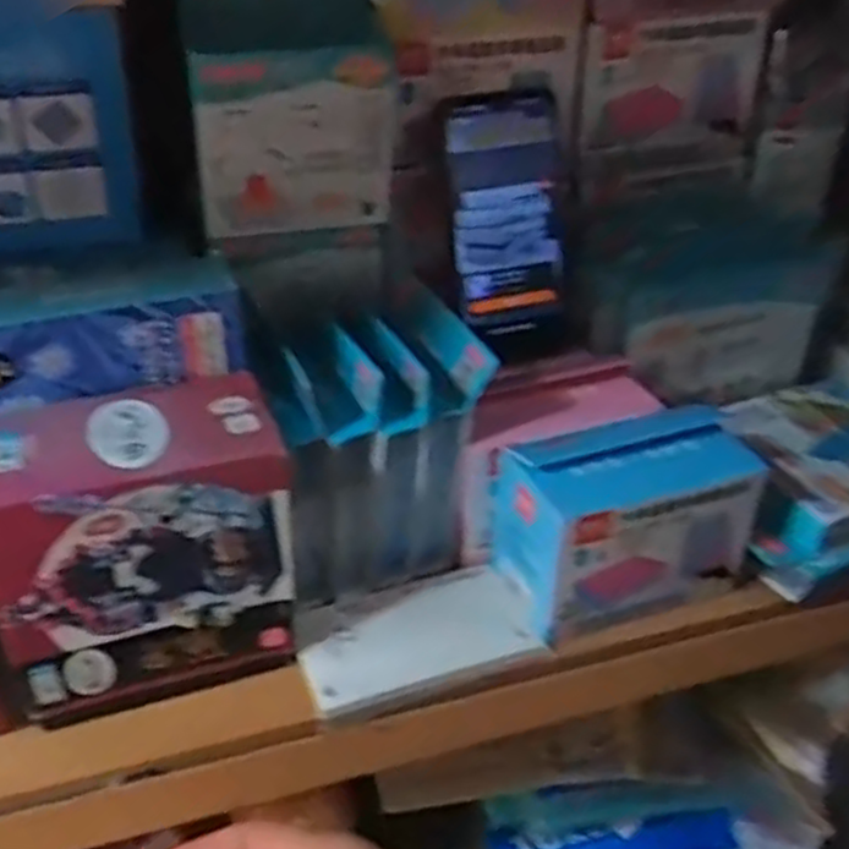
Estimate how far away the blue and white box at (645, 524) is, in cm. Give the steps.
Edge pixels: (490, 559), (766, 467)
Physical span ≈ 16.5 cm
Span in pixels = √((766 − 490)² + (559 − 467)²) = 291 px
Focal length ≈ 910 px
Distance from the camera = focal length × physical span / span in pixels = 910 × 16.5 / 291 = 51.6 cm
